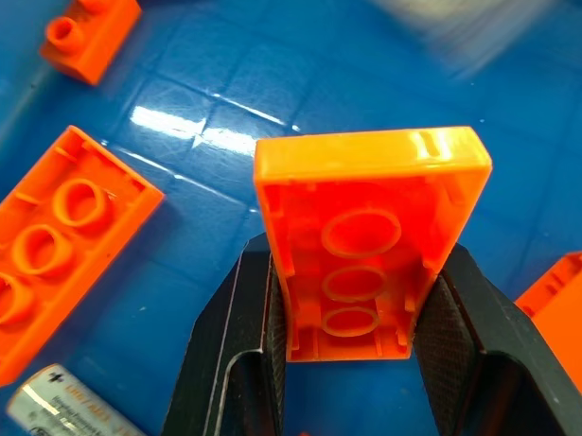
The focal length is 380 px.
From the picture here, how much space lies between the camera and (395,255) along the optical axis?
6.9cm

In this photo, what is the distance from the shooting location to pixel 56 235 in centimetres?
9.8

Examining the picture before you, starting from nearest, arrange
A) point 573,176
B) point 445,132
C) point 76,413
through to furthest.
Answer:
point 445,132 → point 76,413 → point 573,176

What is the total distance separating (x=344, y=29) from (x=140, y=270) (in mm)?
113

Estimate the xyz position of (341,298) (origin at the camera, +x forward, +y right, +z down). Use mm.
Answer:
(78, 10, 17)

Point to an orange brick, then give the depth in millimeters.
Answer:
(369, 242), 66 millimeters

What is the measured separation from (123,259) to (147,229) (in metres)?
0.012

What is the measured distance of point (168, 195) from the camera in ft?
0.397

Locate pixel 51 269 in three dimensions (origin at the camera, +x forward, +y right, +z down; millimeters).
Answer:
(96, -63, 13)

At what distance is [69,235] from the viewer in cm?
10.2

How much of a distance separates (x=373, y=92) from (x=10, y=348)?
0.448 ft

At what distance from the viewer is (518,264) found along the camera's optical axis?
0.379 ft

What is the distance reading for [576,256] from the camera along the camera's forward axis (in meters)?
0.112

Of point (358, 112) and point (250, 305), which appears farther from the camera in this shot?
point (358, 112)

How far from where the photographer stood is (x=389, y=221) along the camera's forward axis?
6.4 centimetres

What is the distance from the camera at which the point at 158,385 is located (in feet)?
0.347

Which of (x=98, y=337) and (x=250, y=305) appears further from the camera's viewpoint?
(x=98, y=337)

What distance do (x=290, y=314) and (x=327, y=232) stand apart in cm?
2.5
